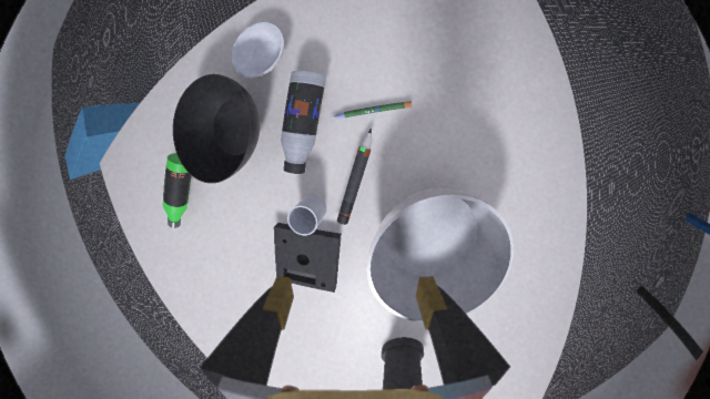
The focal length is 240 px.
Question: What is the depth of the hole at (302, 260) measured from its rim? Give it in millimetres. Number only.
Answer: 12

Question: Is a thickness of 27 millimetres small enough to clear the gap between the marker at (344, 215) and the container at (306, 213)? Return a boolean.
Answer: false

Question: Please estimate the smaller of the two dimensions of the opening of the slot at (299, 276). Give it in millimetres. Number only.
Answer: 22

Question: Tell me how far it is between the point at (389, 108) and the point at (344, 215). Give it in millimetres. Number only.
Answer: 159

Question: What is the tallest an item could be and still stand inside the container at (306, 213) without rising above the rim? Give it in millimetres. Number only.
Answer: 46

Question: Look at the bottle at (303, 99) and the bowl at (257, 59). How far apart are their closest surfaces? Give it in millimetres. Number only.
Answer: 27

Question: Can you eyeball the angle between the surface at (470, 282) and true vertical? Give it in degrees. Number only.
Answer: 12

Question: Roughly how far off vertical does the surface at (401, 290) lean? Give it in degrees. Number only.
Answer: 12

